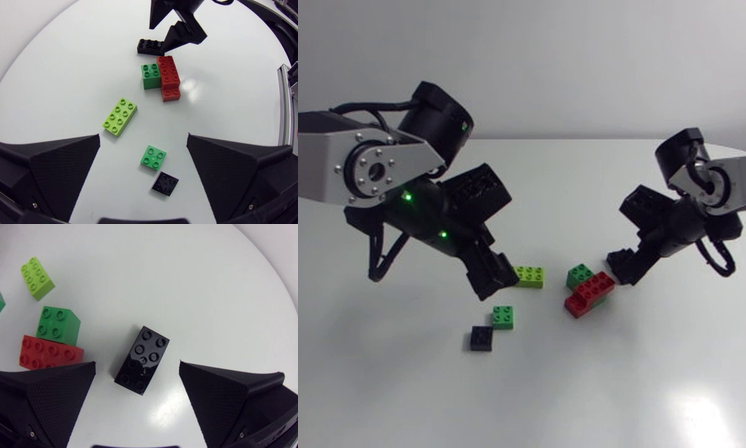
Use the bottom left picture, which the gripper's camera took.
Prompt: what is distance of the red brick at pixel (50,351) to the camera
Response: About 9.9 cm

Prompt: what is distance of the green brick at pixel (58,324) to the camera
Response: About 10.6 cm

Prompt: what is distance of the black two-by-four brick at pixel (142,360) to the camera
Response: About 13.5 cm

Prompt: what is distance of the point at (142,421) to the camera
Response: About 14.2 cm

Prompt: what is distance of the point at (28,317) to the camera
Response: About 13.2 cm

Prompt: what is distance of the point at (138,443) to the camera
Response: About 13.5 cm

